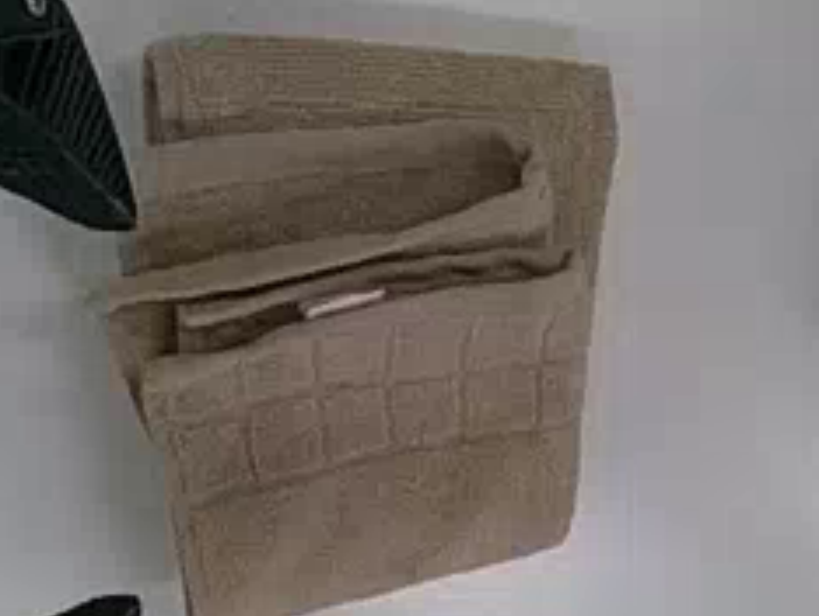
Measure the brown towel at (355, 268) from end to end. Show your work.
Actual size ≈ 21.8 cm
Edges: (323, 605), (377, 47)
Size in the image = √((377 - 323)² + (605 - 47)²) = 561 px
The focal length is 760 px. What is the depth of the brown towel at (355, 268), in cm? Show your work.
Depth = focal length × actual size / size in the image = 760 × 21.8 / 561 = 29.5 cm
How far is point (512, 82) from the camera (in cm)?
29.0
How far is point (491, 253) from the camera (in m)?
0.288
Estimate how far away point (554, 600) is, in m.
0.421
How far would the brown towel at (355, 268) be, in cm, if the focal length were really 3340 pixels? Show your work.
Depth = focal length × actual size / size in the image = 3340 × 21.8 / 561 = 129.8 cm
